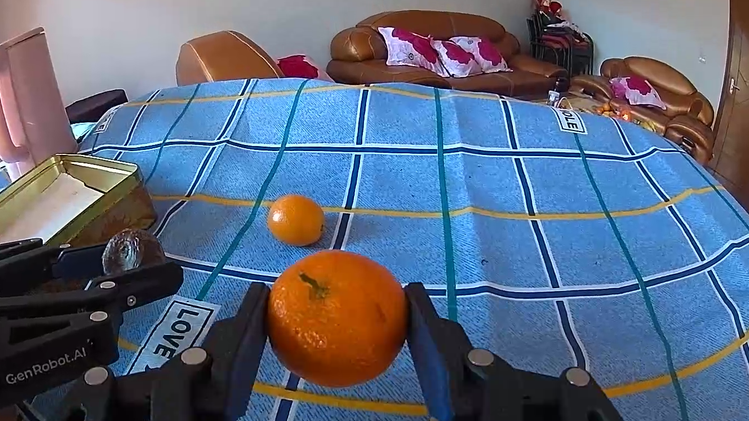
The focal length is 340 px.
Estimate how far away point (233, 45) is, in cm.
126.4
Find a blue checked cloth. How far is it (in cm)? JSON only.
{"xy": [597, 250], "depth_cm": 20.2}
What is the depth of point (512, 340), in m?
0.16
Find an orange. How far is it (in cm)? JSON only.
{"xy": [337, 310], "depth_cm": 9.4}
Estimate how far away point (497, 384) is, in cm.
6.3
